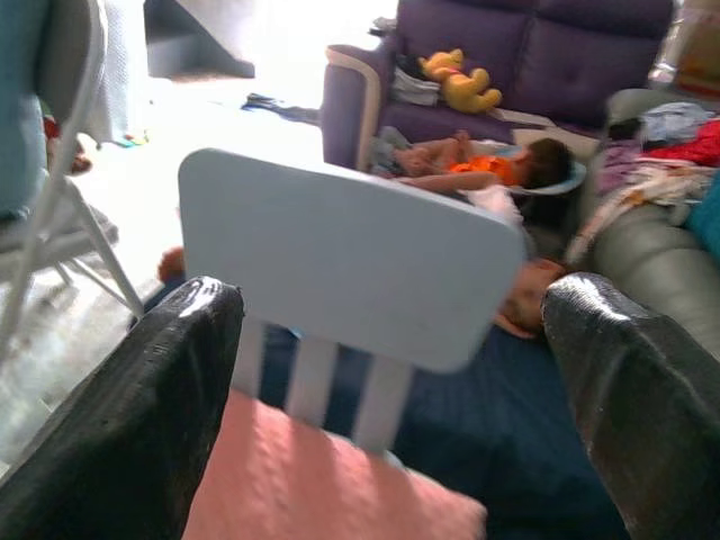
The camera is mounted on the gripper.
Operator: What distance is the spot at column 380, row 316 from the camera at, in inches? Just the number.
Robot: 19
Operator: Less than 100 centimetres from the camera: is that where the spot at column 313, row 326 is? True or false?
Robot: True.
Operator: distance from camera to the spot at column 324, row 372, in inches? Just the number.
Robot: 21
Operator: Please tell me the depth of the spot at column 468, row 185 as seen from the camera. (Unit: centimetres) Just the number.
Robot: 100
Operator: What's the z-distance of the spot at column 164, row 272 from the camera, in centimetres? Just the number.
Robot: 86
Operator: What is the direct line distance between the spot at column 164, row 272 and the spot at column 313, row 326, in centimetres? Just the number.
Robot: 49
